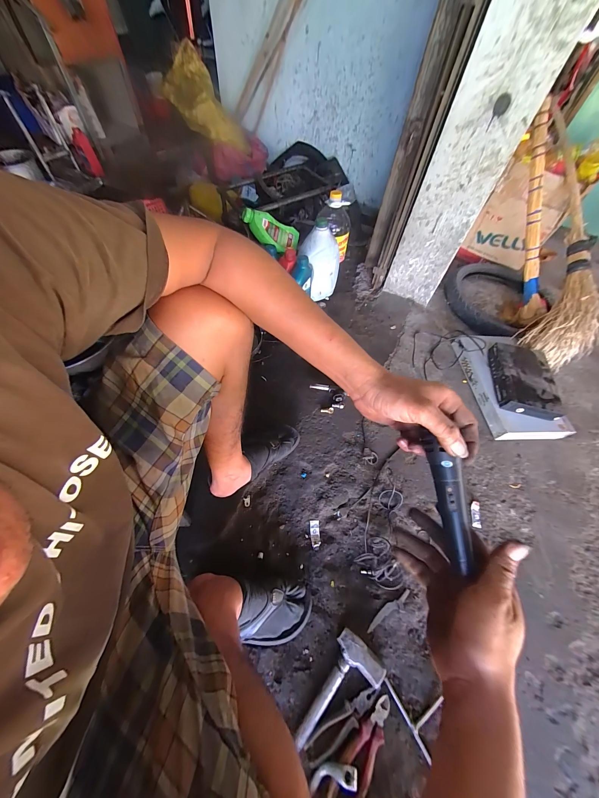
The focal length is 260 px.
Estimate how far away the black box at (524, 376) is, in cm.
93.5
